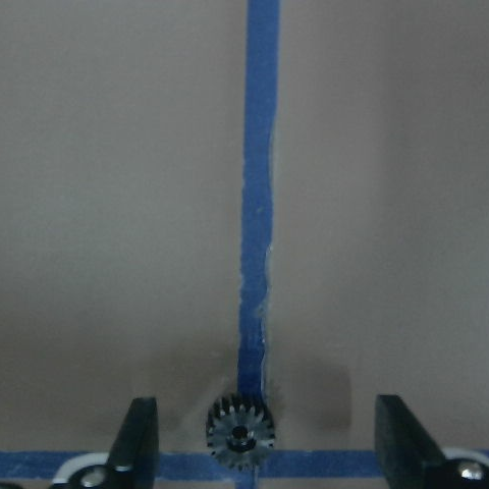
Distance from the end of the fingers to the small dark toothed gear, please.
1.4 cm
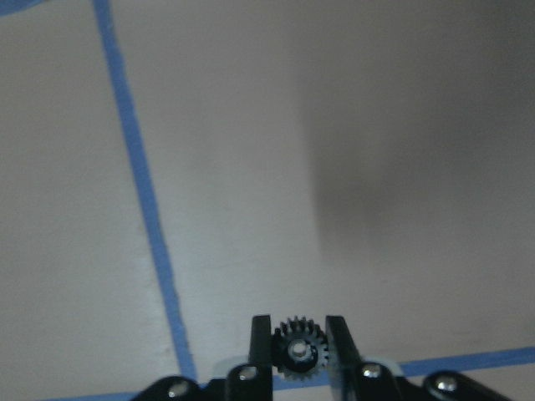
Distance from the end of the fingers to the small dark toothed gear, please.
2.0 cm
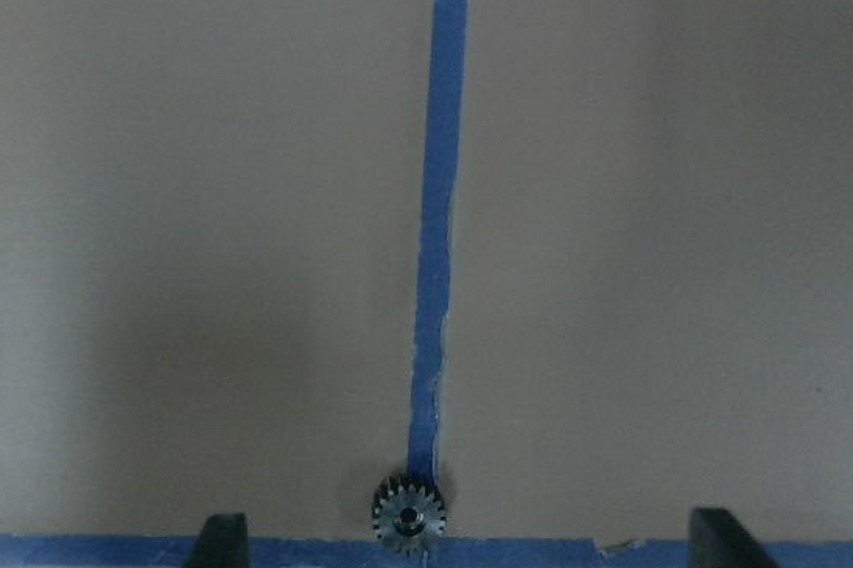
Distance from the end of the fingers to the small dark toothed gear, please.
5.7 cm
